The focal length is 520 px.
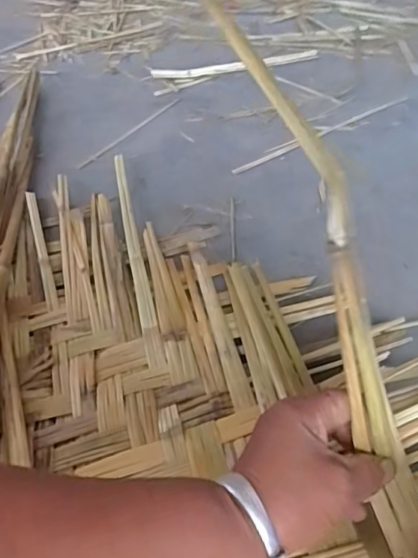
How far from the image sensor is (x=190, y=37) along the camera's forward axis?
996 millimetres

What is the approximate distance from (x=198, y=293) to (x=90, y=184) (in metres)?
0.298

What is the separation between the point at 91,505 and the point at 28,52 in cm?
100.2

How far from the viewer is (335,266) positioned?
0.301 m

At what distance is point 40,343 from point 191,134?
392 millimetres

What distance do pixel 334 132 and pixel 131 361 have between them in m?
0.429

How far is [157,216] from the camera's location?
62.6 cm

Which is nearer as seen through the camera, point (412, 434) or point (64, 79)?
point (412, 434)

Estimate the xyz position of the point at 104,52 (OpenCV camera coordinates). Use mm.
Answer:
(-198, -431, 966)

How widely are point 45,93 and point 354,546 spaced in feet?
2.721

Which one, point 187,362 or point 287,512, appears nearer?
point 287,512

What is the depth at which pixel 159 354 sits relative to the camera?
467mm

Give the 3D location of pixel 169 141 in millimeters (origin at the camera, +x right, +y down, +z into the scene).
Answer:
(-57, -199, 742)

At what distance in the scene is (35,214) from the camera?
1.995 feet

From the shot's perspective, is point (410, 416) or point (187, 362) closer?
point (410, 416)

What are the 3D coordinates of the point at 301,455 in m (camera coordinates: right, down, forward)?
(0.052, 0.098, 0.291)

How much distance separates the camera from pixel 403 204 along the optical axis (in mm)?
564

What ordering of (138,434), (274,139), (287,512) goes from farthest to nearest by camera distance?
1. (274,139)
2. (138,434)
3. (287,512)

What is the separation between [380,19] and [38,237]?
0.717 m

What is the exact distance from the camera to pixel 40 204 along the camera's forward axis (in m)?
0.676

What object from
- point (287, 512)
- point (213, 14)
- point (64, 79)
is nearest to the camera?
point (287, 512)

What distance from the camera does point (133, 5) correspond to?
107.9 centimetres

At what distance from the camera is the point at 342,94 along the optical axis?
75.5 centimetres
